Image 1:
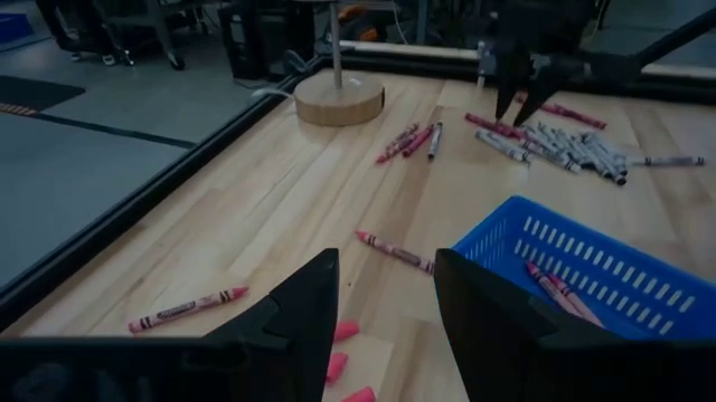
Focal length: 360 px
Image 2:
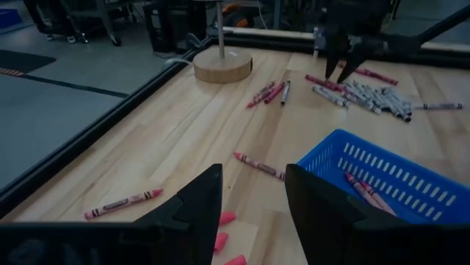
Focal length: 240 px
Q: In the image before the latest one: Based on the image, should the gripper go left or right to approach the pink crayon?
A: left
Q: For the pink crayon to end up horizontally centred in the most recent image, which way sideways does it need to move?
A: right
